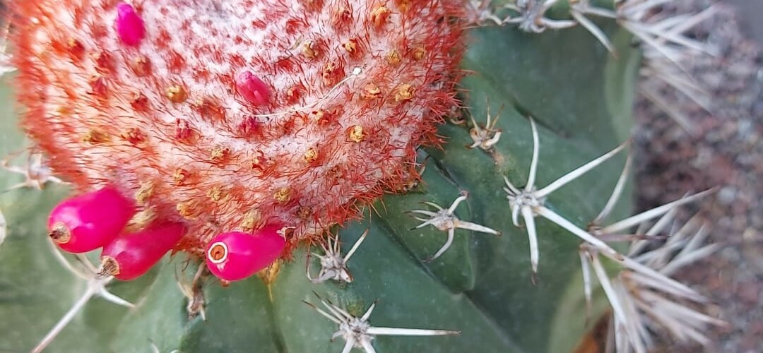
1. How far is the spot at pixel (390,155) from where the picture was taken?
The estimated depth of the spot at pixel (390,155) from the camera is 0.226 metres.
2. camera to the pink fruit @ (89,219) distance pls
The pink fruit @ (89,219) sits 0.209 metres from the camera.
3. If I'm looking through this camera, how far away is the spot at pixel (403,18)?
The photo places the spot at pixel (403,18) at a depth of 0.221 metres.
4. Tell me how far into the scene the spot at pixel (332,89) sits, measured from the camera.
The spot at pixel (332,89) sits 0.212 metres from the camera.
